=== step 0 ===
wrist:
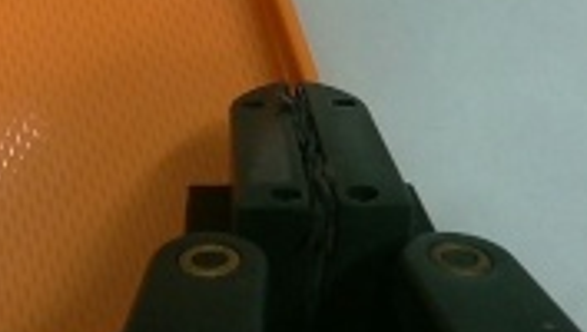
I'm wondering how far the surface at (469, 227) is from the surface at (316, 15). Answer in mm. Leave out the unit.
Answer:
43
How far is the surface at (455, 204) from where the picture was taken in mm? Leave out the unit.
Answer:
115
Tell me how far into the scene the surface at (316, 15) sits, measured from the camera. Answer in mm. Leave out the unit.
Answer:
123
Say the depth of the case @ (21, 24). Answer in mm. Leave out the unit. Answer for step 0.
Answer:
116
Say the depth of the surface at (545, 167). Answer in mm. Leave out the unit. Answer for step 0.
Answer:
118
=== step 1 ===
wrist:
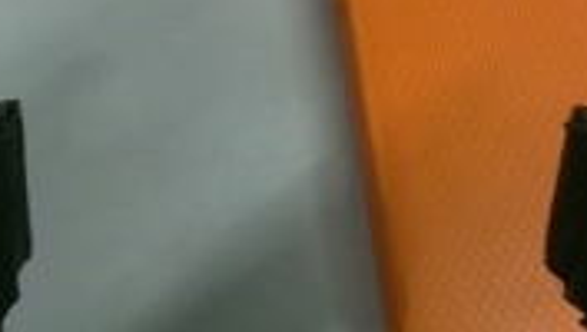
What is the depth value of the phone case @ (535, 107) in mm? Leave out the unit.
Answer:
146
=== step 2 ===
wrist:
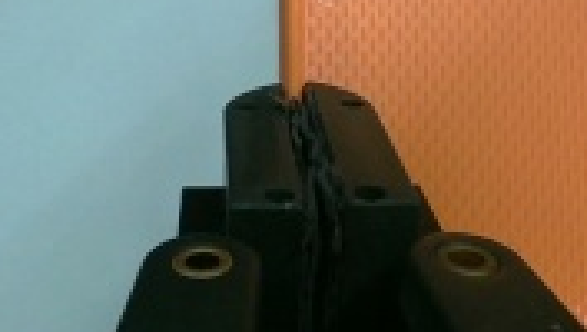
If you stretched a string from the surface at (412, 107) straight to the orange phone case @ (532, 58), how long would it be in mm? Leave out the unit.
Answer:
28
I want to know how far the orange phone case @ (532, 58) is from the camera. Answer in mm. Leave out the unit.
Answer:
148
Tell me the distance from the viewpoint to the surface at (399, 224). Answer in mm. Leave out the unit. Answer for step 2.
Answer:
79
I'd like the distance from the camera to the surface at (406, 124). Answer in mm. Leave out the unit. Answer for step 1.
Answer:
143
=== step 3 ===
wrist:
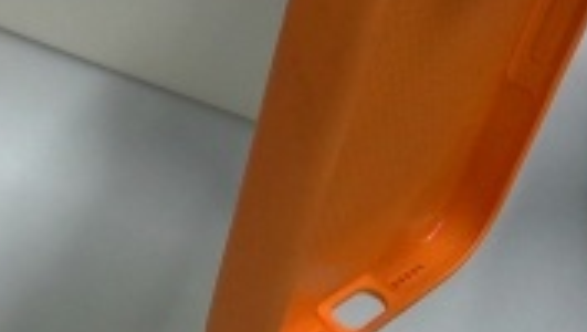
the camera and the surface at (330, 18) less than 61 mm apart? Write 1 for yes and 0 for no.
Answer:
0
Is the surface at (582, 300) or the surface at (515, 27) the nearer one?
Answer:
surface at (515, 27)
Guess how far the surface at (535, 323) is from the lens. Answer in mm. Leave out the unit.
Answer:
302
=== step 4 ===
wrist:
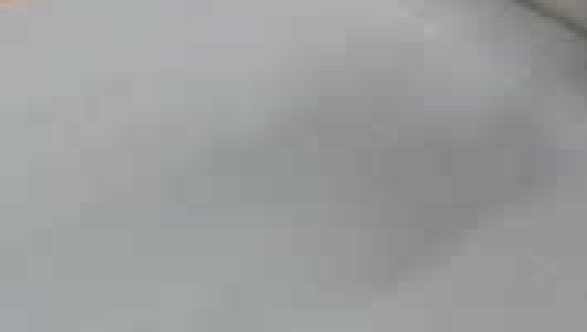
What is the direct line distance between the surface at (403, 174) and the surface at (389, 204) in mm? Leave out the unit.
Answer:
20
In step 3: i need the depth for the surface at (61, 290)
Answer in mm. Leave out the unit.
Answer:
268
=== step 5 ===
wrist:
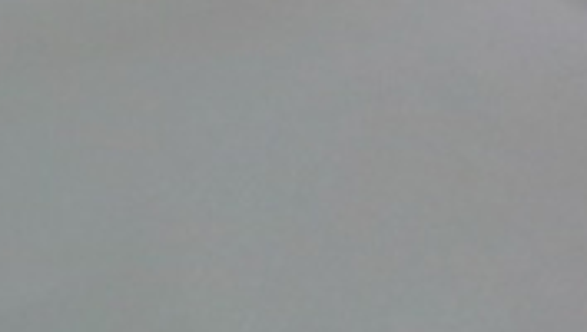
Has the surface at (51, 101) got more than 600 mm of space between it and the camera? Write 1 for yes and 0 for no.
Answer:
0
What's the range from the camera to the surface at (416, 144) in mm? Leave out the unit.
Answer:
290
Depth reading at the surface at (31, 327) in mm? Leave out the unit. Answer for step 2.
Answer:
267
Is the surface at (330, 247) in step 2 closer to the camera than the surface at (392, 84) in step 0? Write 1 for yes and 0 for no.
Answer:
1
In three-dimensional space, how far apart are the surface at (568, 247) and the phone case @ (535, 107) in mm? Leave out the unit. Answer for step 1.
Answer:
53
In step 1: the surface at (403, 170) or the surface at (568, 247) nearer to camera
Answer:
surface at (568, 247)
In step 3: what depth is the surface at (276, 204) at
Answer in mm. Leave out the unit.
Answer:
88
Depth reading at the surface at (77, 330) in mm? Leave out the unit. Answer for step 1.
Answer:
132
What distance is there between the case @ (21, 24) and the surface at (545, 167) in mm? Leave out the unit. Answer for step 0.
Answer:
88
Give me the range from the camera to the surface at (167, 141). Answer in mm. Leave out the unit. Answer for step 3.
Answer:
320
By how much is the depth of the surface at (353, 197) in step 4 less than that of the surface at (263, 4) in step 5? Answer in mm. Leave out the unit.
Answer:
68
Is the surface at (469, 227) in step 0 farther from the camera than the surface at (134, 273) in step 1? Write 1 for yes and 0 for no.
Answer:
0
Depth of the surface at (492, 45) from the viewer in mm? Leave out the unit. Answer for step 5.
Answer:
361
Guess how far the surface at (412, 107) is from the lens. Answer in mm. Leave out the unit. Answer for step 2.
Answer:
141
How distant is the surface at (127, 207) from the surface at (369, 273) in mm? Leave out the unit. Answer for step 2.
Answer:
228
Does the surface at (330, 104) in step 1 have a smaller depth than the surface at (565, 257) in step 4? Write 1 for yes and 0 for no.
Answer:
1
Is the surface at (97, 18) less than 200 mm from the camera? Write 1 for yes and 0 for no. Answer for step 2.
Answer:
0
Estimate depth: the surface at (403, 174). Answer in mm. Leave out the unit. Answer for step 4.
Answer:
315
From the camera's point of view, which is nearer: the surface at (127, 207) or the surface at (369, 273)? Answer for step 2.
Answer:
surface at (369, 273)
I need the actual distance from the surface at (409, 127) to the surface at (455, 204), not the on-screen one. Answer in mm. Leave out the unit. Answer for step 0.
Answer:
14
